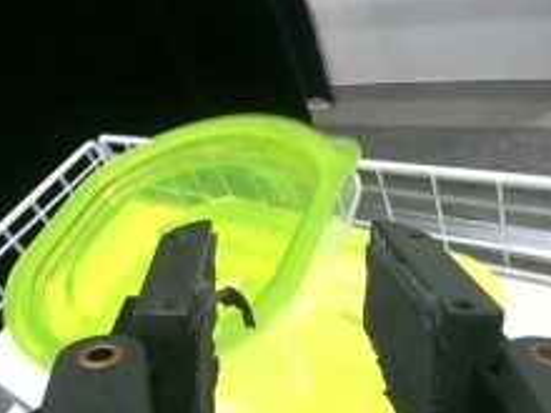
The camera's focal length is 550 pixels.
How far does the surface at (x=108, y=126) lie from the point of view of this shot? 131.8 cm, roughly.
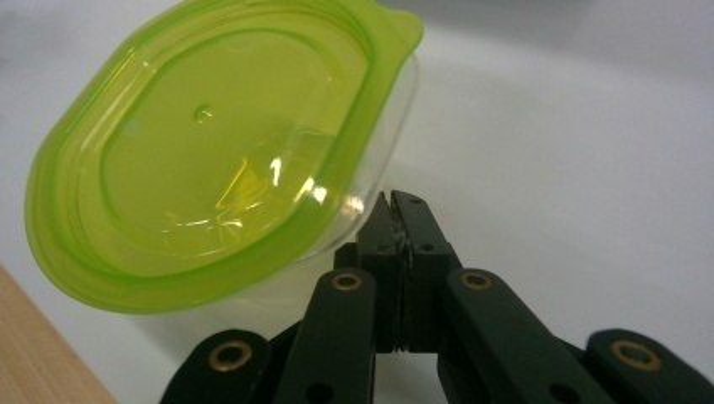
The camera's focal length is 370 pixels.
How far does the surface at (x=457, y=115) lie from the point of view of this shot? 15.1 cm, roughly.
